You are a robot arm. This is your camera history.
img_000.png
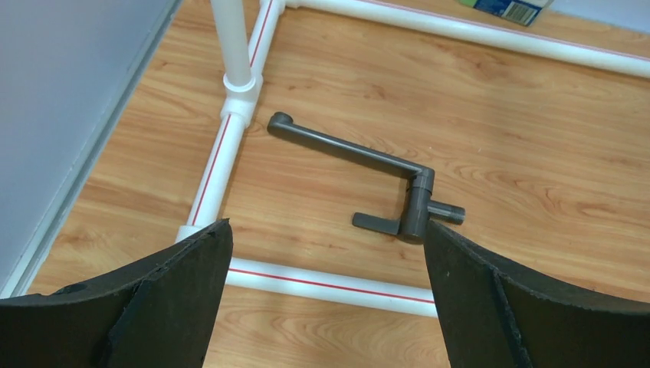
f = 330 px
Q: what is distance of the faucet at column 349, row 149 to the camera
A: 0.365 m
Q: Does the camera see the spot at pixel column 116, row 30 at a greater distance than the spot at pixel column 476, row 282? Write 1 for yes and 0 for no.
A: 1
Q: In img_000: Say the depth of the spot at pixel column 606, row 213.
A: 0.398 m
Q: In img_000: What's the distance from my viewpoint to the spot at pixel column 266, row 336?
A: 0.305 m
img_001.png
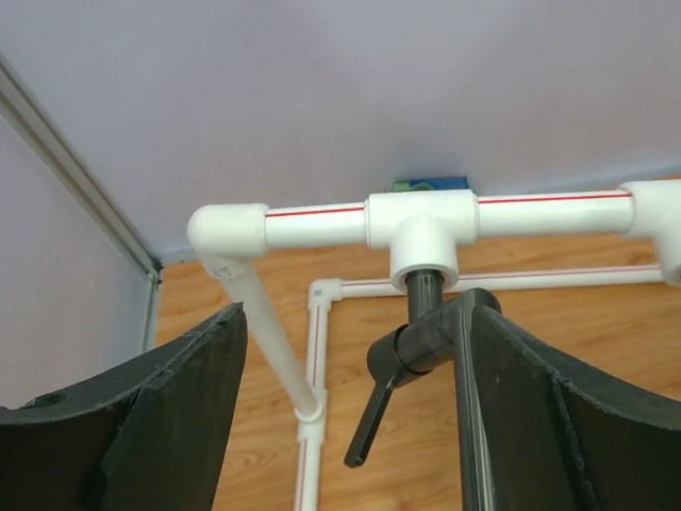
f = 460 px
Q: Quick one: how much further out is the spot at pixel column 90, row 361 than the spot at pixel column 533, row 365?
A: 0.522 m
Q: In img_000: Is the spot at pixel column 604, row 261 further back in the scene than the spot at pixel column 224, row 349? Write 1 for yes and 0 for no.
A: 1
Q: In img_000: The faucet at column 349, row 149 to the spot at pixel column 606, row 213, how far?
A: 0.326 m
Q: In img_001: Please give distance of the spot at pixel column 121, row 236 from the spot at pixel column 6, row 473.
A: 0.746 m
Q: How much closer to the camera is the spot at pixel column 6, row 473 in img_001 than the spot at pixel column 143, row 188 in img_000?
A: 0.293 m
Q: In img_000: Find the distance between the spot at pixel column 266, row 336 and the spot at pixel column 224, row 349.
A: 0.038 m
